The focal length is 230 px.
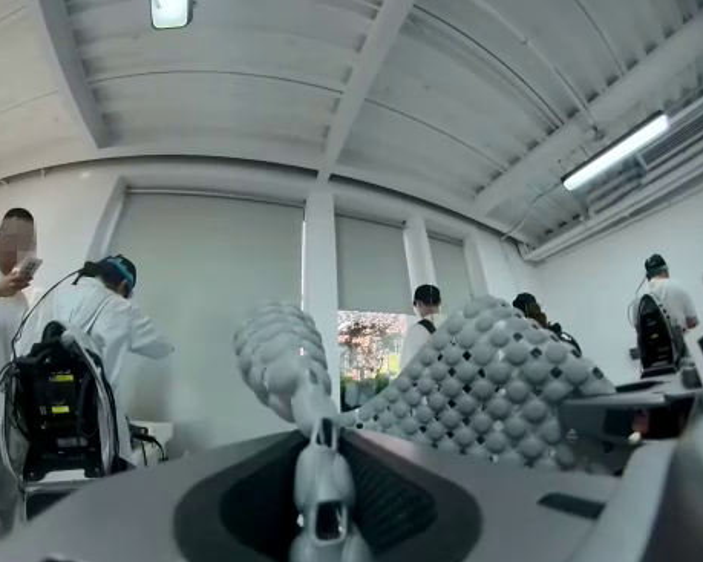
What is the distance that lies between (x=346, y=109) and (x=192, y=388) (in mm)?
2012

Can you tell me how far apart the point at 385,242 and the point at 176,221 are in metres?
1.708

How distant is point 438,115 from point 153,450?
2658 mm

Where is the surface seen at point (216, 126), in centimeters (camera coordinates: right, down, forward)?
(-91.8, -115.3, 137.6)

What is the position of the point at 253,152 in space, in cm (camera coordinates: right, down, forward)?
(-67.8, -95.6, 151.3)

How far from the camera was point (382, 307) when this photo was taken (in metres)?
1.853

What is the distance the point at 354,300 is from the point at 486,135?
1.796 meters

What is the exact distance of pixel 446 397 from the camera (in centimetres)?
24.7

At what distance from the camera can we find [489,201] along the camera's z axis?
2197mm

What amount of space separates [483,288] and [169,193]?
2979mm

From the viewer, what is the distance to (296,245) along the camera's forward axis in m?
1.729

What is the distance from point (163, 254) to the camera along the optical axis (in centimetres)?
130.0

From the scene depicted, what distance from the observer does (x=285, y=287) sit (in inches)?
62.10

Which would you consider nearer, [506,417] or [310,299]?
[506,417]

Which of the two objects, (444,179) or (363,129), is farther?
(444,179)

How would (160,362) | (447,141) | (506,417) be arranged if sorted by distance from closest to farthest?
(506,417), (160,362), (447,141)

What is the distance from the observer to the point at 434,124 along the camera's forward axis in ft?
5.395

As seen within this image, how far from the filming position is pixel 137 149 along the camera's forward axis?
118.5 centimetres

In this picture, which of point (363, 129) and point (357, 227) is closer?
point (363, 129)

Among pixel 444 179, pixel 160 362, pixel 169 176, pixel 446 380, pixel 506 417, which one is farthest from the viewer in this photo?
pixel 444 179

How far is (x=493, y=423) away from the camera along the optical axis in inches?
7.90

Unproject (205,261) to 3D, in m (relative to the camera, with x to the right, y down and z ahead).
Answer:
(-0.985, -0.163, 1.410)

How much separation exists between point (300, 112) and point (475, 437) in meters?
1.918
